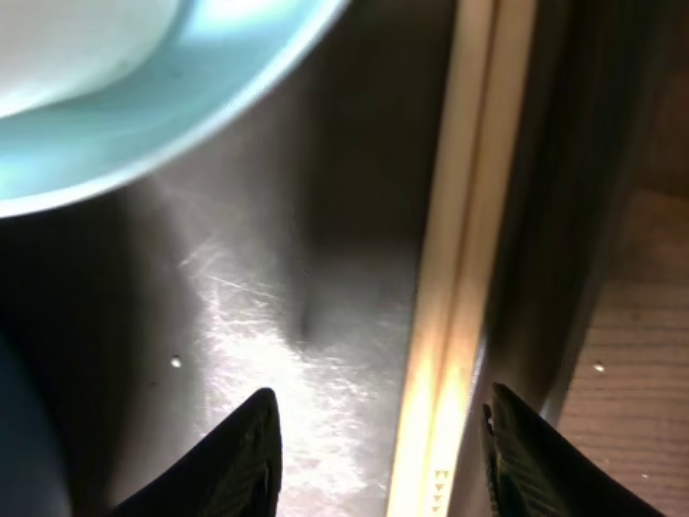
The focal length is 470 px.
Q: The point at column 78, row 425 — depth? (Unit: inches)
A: 4.8 in
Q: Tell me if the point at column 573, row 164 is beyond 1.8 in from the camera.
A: Yes
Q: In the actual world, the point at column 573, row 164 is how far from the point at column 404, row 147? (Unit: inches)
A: 1.5 in
